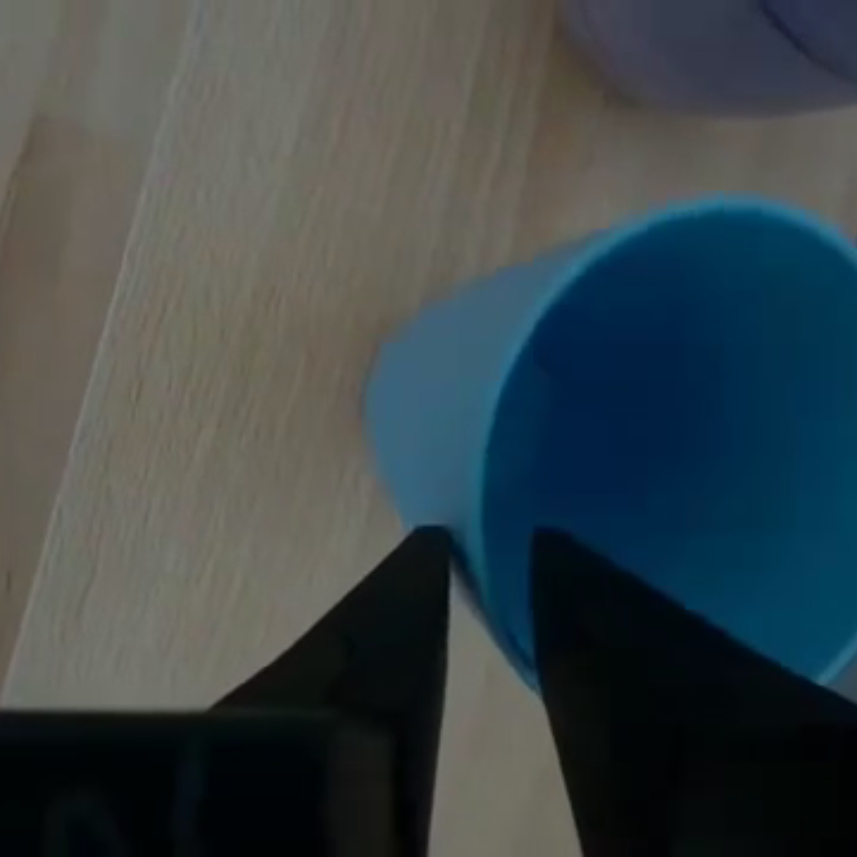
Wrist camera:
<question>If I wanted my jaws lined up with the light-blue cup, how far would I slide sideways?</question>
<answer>Approximately 4.4 cm right.</answer>
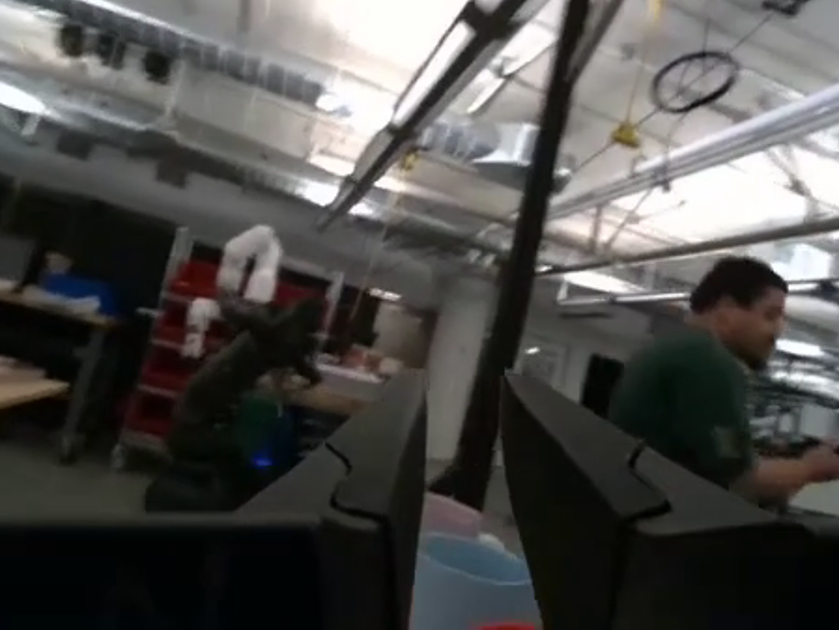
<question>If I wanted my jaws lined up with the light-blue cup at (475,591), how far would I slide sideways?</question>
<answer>Approximately 2.0 cm right.</answer>
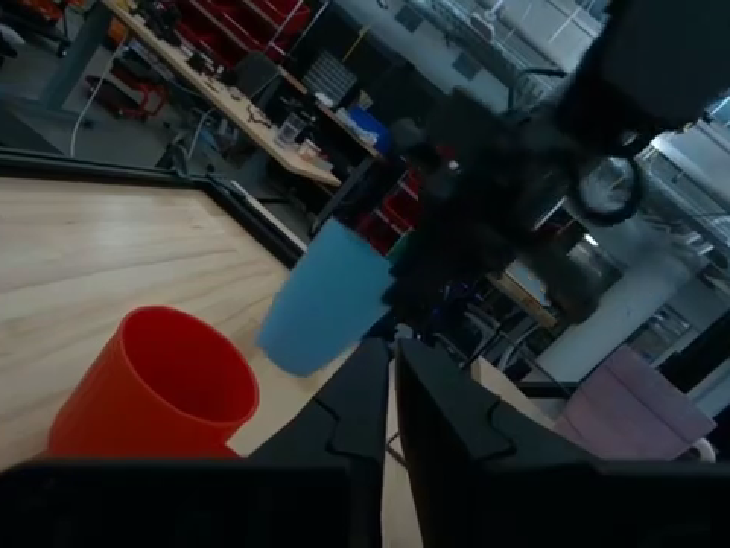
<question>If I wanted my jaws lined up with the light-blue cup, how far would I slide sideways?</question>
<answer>Approximately 2.6 cm left.</answer>
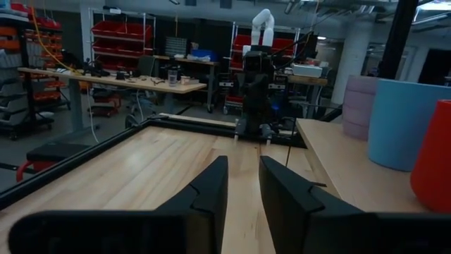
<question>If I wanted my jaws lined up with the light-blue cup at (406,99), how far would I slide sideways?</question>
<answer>Approximately 18.5 cm right.</answer>
